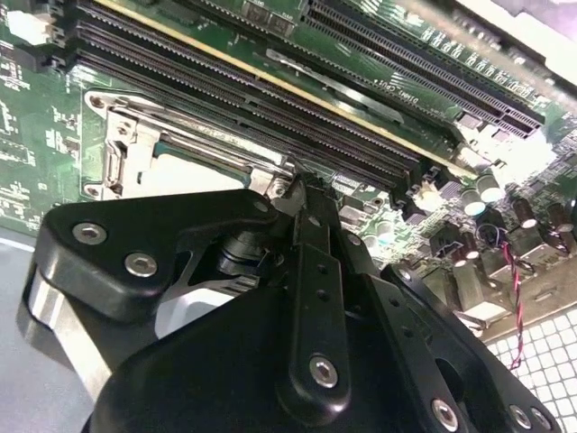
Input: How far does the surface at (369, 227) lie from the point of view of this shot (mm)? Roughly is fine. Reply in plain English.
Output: Maybe 181 millimetres.
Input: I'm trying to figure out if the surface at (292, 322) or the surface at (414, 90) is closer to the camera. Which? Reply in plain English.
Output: Looks like the surface at (292, 322).
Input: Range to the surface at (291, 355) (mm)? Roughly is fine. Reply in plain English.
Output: I'd say 63 millimetres.
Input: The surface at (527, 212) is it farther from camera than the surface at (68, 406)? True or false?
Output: false
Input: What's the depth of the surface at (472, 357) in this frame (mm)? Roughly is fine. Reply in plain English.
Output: I'd estimate 90 millimetres.
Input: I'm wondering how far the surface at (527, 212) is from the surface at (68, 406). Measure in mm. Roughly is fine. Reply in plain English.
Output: Somewhere around 235 millimetres.
